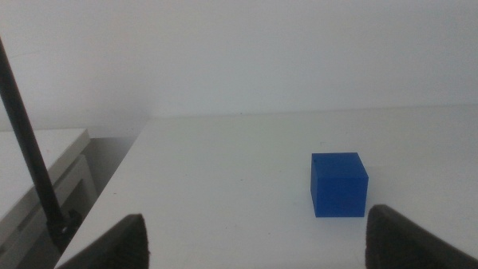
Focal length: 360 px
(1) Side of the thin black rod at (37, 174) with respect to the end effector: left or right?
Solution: It's left for the thin black rod at (37, 174).
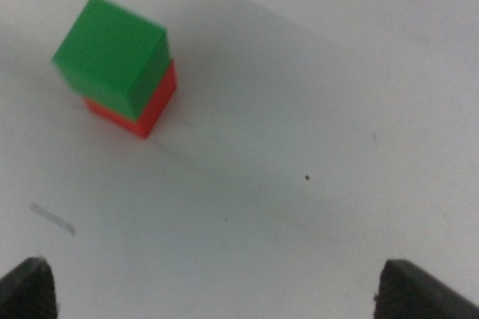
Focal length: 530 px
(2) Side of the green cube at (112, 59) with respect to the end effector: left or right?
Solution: It's left for the green cube at (112, 59).
